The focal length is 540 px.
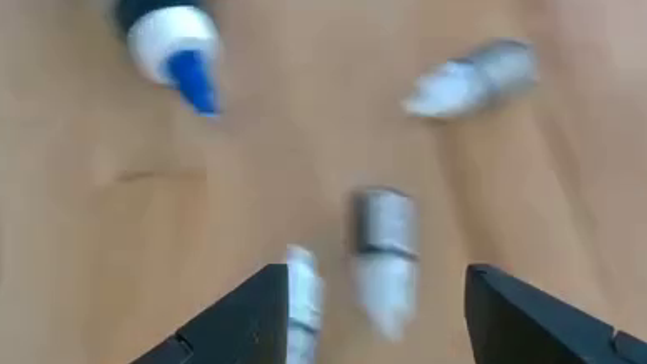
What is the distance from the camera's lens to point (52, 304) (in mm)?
187

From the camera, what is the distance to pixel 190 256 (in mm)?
193

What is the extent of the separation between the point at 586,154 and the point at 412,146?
67 millimetres

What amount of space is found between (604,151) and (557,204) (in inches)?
1.21

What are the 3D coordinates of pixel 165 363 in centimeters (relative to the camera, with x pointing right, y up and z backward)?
(-1.9, -2.2, -6.6)

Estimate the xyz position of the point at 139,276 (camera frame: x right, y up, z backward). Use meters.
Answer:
(-0.064, -0.033, -0.191)

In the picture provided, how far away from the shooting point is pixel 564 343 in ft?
0.24

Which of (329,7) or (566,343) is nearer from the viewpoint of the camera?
(566,343)

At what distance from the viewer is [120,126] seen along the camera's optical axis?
0.21 m

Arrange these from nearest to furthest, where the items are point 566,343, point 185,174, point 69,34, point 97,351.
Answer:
1. point 566,343
2. point 97,351
3. point 185,174
4. point 69,34

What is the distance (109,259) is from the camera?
193 mm

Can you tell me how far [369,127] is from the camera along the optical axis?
21.1 cm

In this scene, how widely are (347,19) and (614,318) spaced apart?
15.4cm

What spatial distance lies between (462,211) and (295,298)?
0.07 metres

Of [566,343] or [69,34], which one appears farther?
[69,34]

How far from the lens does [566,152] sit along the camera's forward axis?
0.678 feet

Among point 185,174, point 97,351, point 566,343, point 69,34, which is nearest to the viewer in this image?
point 566,343

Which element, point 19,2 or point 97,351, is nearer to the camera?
point 97,351

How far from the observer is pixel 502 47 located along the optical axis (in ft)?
0.67

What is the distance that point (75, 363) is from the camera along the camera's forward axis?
180 millimetres

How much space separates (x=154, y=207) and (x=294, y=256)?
5.7cm

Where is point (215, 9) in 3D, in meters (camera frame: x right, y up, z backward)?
(-0.045, 0.072, -0.232)

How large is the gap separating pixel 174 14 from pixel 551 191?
0.15 meters
